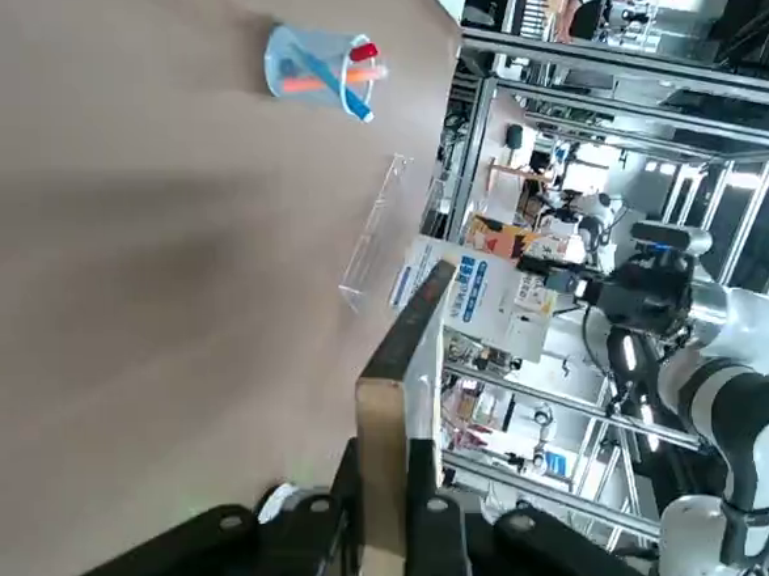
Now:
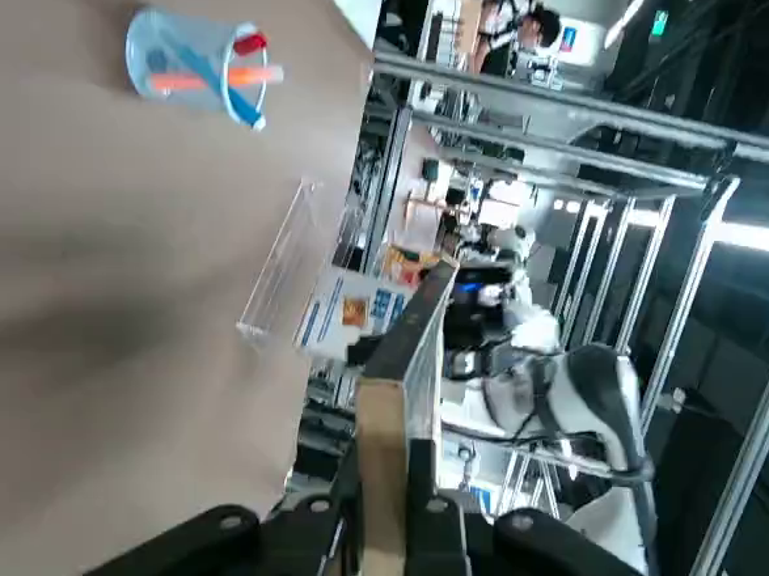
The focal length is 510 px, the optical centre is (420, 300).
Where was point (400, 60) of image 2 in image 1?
[485, 34]
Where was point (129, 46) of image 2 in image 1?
[267, 58]
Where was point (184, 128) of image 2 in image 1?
[303, 120]
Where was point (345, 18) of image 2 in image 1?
[436, 1]
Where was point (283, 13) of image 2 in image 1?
[382, 6]
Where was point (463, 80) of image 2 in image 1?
[548, 51]
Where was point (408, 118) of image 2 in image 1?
[492, 86]
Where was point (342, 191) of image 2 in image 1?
[430, 167]
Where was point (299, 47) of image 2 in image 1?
[395, 35]
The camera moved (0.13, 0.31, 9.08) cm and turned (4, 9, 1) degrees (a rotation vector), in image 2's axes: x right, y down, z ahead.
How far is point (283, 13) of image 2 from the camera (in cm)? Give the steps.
Match in image 1: (382, 6)
Lens distortion: small
With the camera's turn undone = (382, 6) rotated by (-4, -9, -1) degrees = (298, 47)
Parallax in y = 47 - 13 = 34 px
Pixels from centre = 47 - 300 = -253 px
Depth = (focal length × move down - pixels from centre × move ahead) / parallax = (510 × 0.31 - (-253) × 9.08) / 34 = (158.1 - (-2297.24)) / 34 = 2455.34 / 34 = 72.2 cm
